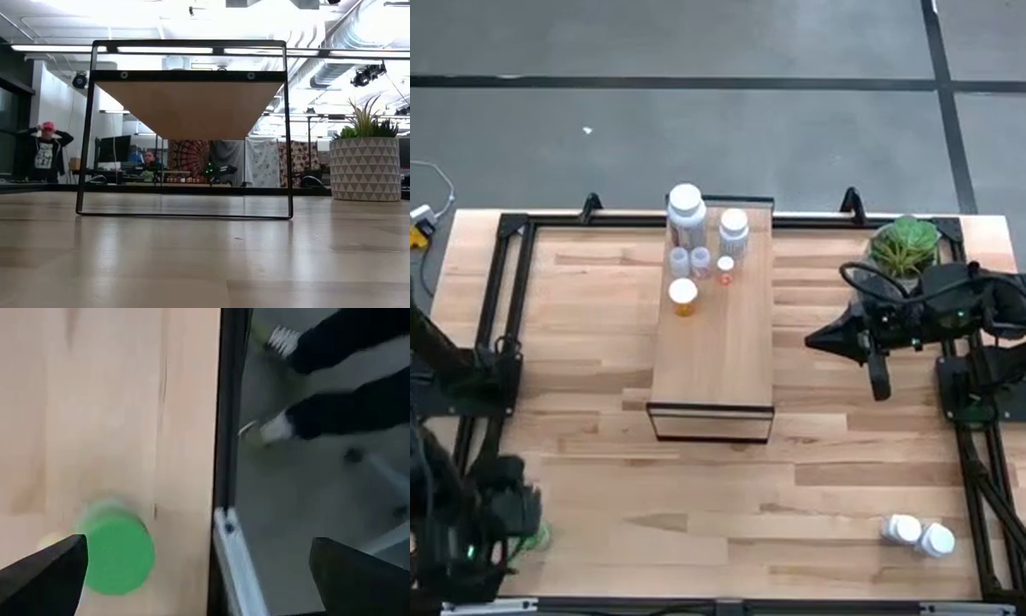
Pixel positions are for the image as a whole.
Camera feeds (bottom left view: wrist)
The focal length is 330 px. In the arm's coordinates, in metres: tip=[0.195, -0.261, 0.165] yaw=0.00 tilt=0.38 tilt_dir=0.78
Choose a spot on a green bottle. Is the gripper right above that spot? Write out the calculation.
Green bottle: pixel (114, 549)
Going straight down, the gripper lands at: (130, 500)
Error right in the picture ~ -0.022 m
Error up in the picture ~ -0.019 m
Picture right, in the arm's axes = (cos(yaw), sin(yaw)) = (cos(0.00), sin(0.00)) = (1.000, 0.000)
Picture up, in the arm's axes = (-sin(yaw), cos(yaw)) = (0.000, 1.000)
Move = error right * picture right + error up * picture up = -0.022 * (1.000, 0.000) + (-0.019) * (0.000, 1.000) = (-0.022, -0.019) m
Goal = tip + move = (0.195, -0.261) + (-0.022, -0.019) = (0.173, -0.280) m
Distance to move = sqrt((-0.022)**2 + (-0.019)**2) = 0.029 m
Lined up (within 0.02 m)? 0.029 >= 0.02, so no
